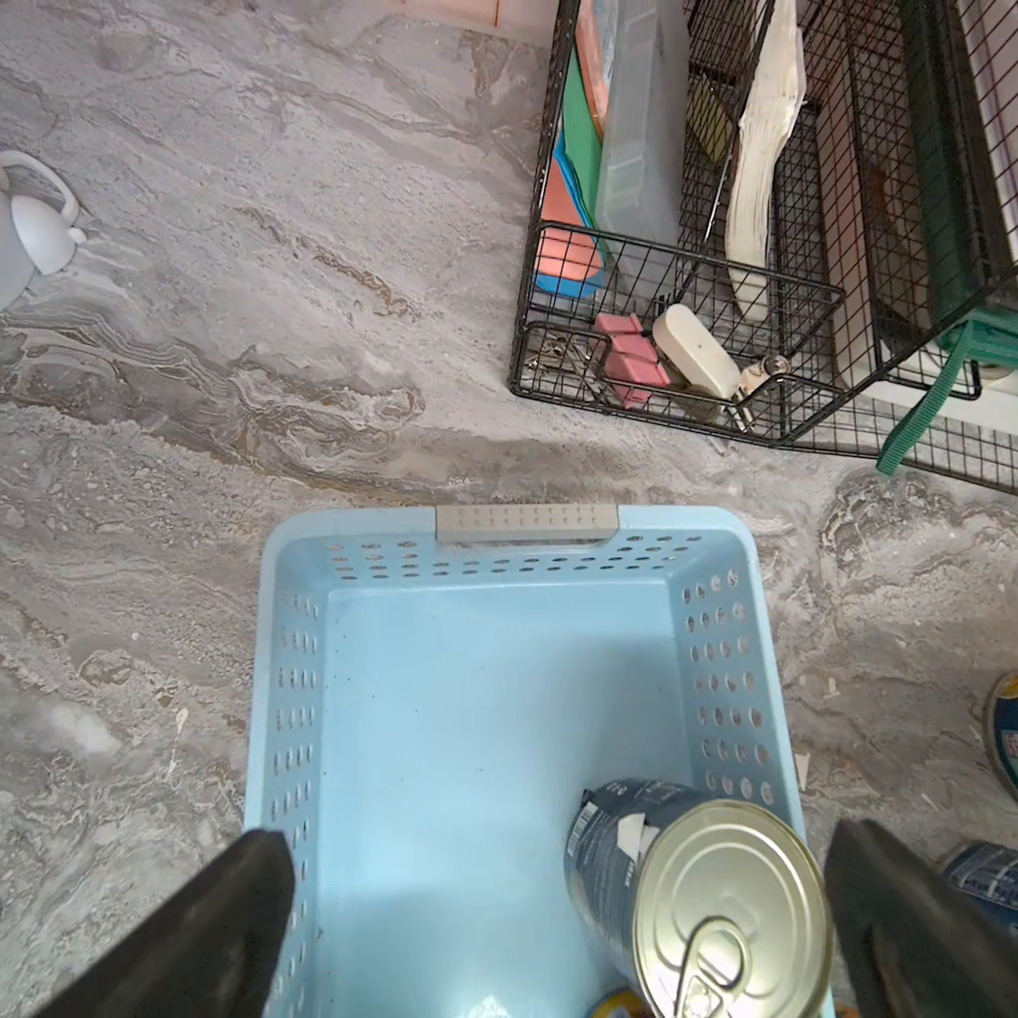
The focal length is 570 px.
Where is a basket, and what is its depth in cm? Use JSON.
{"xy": [503, 655], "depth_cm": 30.4}
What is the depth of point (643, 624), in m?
0.324
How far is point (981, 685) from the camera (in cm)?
36.1
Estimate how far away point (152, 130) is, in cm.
34.7
